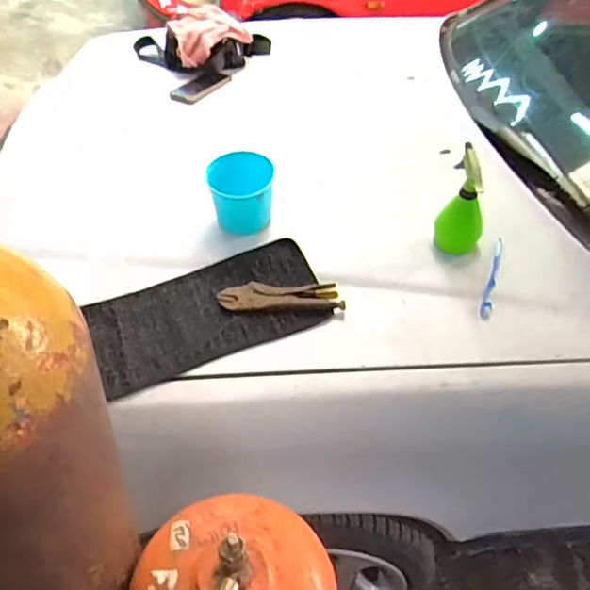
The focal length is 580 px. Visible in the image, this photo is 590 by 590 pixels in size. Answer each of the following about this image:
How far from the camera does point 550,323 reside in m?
0.958

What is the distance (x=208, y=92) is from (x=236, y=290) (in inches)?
23.76

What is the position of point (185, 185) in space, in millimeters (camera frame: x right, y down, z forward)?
(-219, -219, 1156)

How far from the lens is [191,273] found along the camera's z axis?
1.021 meters

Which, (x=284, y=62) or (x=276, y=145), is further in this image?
(x=284, y=62)

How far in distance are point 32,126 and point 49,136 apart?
7.5 cm

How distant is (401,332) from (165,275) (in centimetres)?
41.8

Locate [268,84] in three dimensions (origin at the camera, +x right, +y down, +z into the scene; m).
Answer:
(-0.063, -0.492, 1.354)

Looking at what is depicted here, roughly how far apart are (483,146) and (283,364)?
0.612 meters

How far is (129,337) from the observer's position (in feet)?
3.114

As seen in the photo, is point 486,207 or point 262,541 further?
point 486,207

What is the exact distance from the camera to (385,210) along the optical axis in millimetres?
1038

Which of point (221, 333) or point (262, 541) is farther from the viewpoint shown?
point (221, 333)

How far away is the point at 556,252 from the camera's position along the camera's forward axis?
97.1 centimetres

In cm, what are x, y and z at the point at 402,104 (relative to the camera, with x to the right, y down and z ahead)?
(23.1, -40.8, 123.9)

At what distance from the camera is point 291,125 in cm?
121.3

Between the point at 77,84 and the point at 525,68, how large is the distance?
1.106m

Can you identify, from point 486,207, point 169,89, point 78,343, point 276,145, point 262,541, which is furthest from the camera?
point 169,89

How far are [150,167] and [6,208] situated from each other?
29.6 cm

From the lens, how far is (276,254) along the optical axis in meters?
1.033

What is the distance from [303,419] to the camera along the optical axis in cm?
93.1

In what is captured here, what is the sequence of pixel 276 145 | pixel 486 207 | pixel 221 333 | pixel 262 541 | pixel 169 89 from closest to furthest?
1. pixel 262 541
2. pixel 221 333
3. pixel 486 207
4. pixel 276 145
5. pixel 169 89

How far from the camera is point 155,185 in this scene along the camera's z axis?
1169mm
